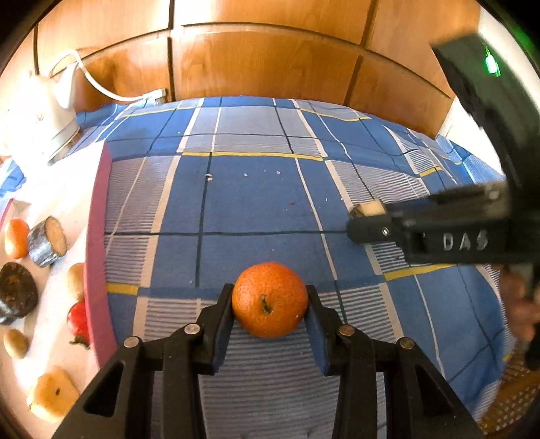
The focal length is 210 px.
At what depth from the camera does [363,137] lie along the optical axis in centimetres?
29.7

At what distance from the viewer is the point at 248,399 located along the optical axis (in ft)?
0.284

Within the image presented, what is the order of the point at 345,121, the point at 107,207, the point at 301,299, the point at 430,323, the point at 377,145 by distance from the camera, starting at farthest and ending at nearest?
1. the point at 345,121
2. the point at 377,145
3. the point at 107,207
4. the point at 430,323
5. the point at 301,299

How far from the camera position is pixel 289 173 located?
0.680 ft

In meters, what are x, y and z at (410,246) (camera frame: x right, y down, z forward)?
(0.062, 0.005, 0.075)

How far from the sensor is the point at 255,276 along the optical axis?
99 mm

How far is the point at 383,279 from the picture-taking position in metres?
0.145

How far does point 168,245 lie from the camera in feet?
0.457

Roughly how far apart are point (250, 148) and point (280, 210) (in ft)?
0.324

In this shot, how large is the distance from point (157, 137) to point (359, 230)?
0.861 feet

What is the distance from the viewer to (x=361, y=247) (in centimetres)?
16.2

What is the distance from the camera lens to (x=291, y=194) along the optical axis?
0.189 meters

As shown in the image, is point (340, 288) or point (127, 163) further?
point (127, 163)

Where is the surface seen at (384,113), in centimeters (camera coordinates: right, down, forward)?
(30.3, -31.9, 41.1)

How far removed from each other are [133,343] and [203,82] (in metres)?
0.444

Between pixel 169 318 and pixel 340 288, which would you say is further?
pixel 340 288

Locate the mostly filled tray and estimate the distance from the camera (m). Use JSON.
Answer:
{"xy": [96, 257], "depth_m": 0.103}

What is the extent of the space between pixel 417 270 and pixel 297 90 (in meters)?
0.410
